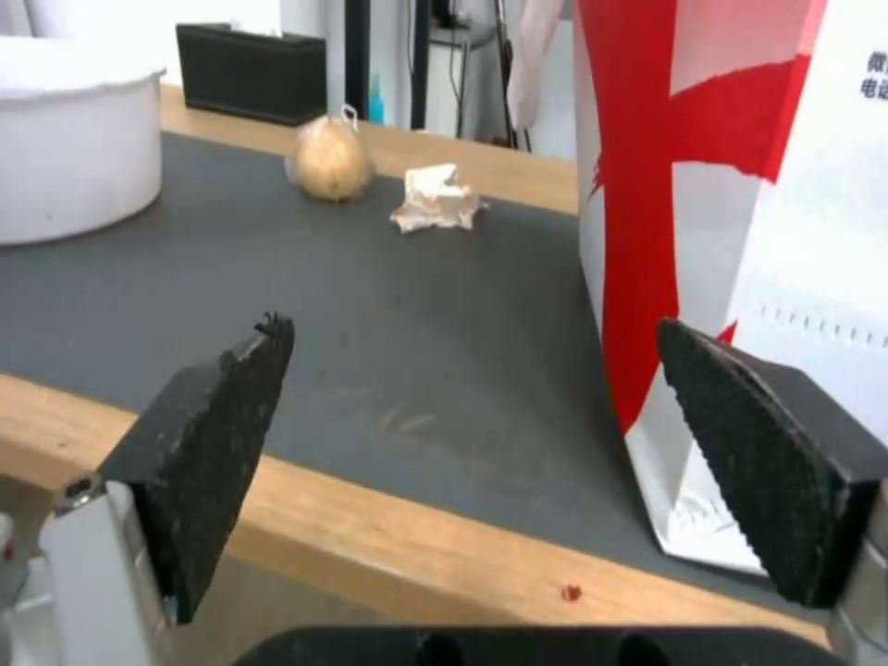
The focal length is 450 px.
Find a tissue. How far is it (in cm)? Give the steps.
Location: (437, 199)
Opposite edges: (403, 199), (478, 195)
Size in the image = √((478 - 403)² + (199 - 195)²) = 75 px
Physical size ≈ 8.4 cm
Depth = focal length × physical size / size in the image = 450 × 8.4 / 75 = 50.4 cm
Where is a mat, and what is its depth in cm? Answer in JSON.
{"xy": [369, 278], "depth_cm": 38.3}
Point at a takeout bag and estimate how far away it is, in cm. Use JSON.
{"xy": [740, 185], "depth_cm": 15.8}
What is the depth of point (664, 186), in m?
0.19
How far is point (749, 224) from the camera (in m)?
0.16
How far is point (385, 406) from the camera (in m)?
0.27
